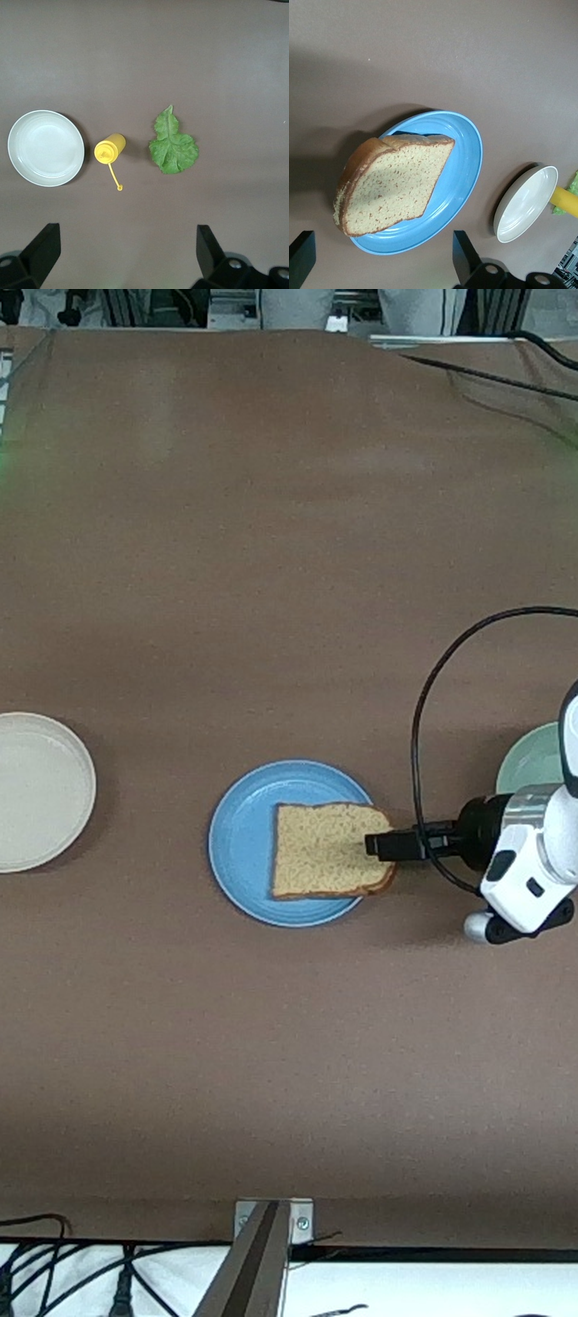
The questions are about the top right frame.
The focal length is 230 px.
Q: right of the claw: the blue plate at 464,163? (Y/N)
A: Y
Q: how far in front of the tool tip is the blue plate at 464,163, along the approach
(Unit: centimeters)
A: 17.0 centimeters
